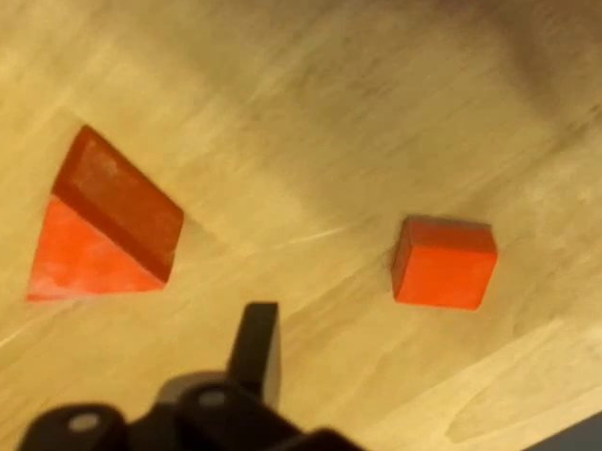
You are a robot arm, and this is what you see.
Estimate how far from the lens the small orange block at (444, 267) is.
Approx. 24.8 centimetres.

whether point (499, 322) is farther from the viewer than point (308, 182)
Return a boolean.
True

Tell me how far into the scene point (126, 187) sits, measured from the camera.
Approx. 23.4 centimetres.

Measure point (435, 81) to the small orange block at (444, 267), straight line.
Approx. 6.6 centimetres.

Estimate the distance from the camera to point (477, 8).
Approx. 21.1 centimetres.

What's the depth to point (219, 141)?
Approx. 23.9 centimetres.

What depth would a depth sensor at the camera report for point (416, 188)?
Approx. 24.9 centimetres.

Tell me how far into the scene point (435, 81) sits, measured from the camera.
Approx. 22.4 centimetres.

